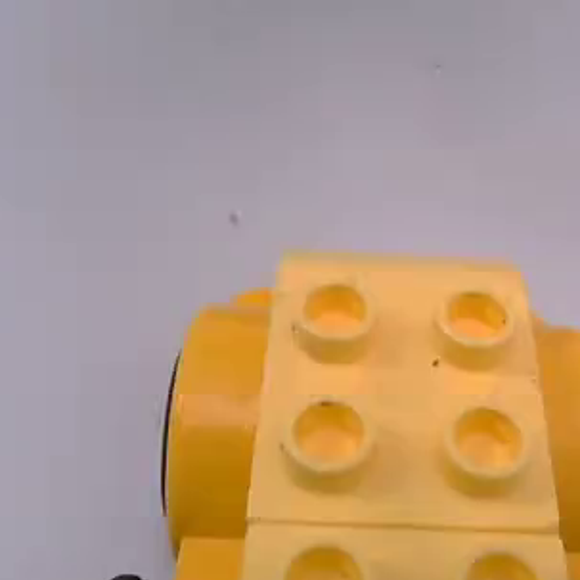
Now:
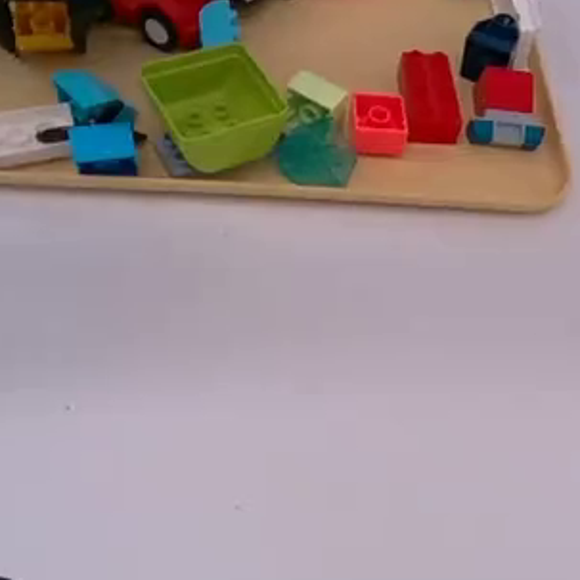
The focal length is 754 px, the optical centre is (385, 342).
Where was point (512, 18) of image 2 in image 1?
out of view
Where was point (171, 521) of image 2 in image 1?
[314, 43]
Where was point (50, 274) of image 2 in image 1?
out of view
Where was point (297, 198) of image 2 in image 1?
out of view
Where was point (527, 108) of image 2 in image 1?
out of view
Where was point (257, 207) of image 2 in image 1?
out of view
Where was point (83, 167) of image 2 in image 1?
out of view
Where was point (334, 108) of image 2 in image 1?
out of view
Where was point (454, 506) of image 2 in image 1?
out of view
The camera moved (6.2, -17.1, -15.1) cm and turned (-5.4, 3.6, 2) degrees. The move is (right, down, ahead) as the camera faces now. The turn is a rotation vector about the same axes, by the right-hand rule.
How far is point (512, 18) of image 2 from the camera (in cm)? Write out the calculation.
In image 1: out of view, so can't triangulate
Estimated depth: about 50.3 cm
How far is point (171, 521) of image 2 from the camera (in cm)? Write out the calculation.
In image 1: (314, 43)
Lens distortion: small
Corrected for the turn = (314, 43) rotated by (5.4, -3.6, -2) degrees = (249, -42)
Shift in y = -42 - 521 = -563 px
Pixels from centre = -42 - 342 = -384 px
Depth = (focal length * move down - pixels from centre * move ahead) / shift = (754 * (-17.1) - (-384) * (-15.1)) / (-563) = (-12893.4 - 5798.4) / (-563) = -18691.8 / (-563) = 33.2 cm
